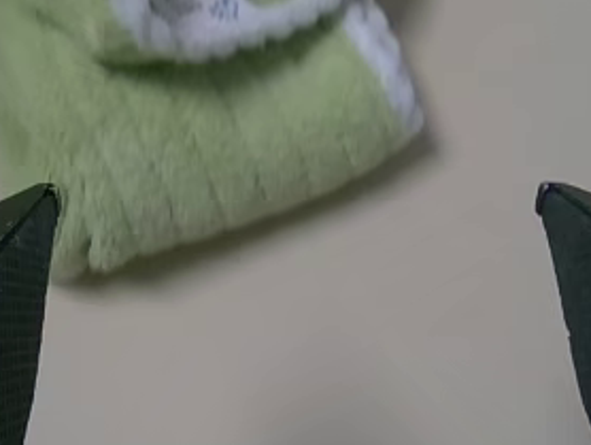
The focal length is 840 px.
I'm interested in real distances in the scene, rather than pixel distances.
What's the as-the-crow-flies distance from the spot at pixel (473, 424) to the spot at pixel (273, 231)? About 7.3 cm
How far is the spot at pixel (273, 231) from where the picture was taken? About 23.8 cm
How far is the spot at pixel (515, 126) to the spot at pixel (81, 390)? About 14.1 cm
